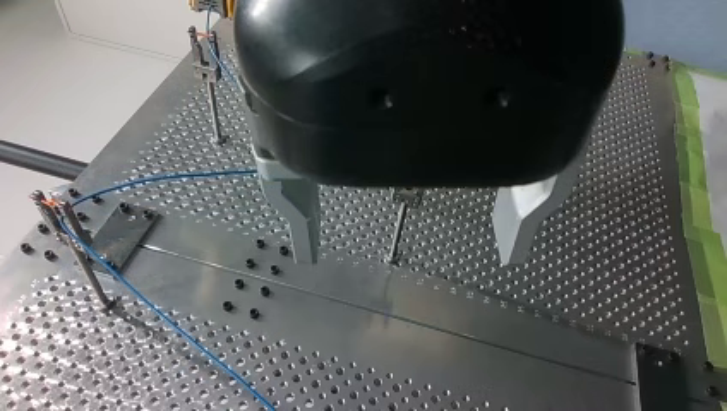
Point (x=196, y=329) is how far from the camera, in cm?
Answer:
It's 55.0 cm away.
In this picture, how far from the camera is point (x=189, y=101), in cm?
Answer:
78.5 cm.
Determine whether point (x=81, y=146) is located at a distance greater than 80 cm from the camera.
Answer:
yes
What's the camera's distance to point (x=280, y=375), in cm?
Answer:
Around 52.5 cm.
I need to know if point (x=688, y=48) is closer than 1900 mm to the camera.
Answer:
yes
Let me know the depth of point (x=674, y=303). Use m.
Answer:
The depth is 0.635 m.
